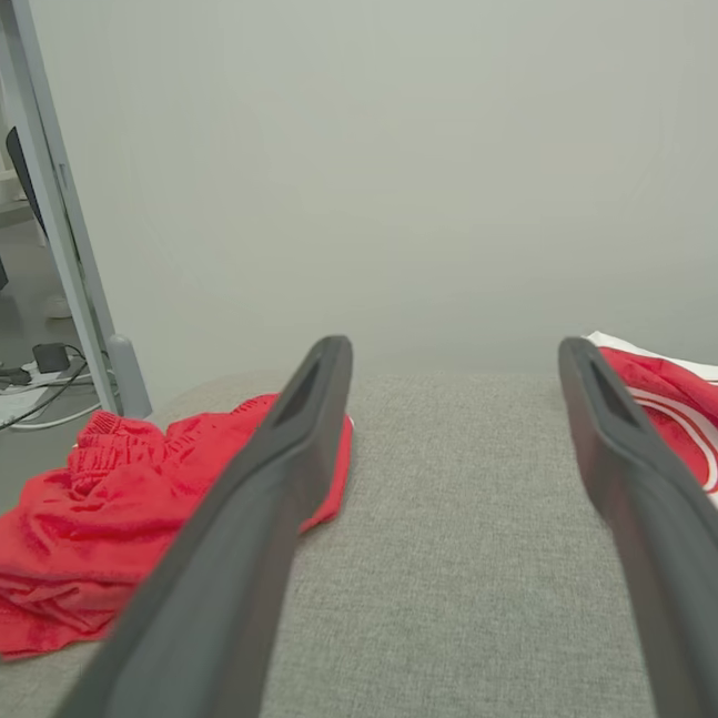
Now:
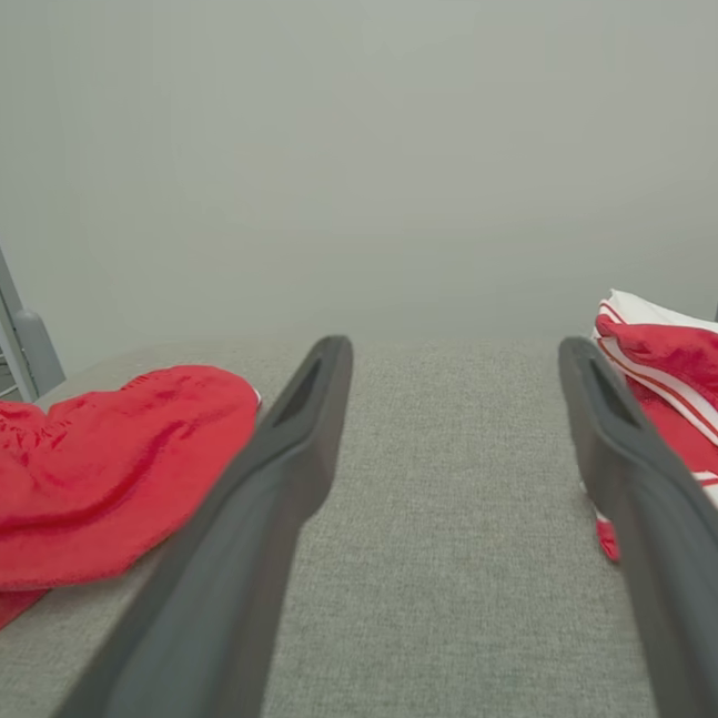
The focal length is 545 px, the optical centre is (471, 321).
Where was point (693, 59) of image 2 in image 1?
out of view
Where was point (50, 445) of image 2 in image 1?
[178, 459]
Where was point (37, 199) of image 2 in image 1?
[136, 234]
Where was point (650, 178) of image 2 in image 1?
[711, 223]
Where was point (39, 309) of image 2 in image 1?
[129, 334]
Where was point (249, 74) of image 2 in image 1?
[334, 126]
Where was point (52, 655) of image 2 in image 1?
hidden
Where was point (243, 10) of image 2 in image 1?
[332, 69]
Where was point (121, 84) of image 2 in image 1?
[219, 134]
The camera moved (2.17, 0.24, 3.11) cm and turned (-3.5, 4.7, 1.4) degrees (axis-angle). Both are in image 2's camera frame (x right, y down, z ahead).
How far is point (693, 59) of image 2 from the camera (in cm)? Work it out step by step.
Same point in image 1: out of view, so can't triangulate
Estimated depth ≈ 57.2 cm
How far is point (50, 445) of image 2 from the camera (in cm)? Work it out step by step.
Same point in image 1: (178, 459)
Lens distortion: too large to triangulate
Estimated depth ≈ 26.7 cm
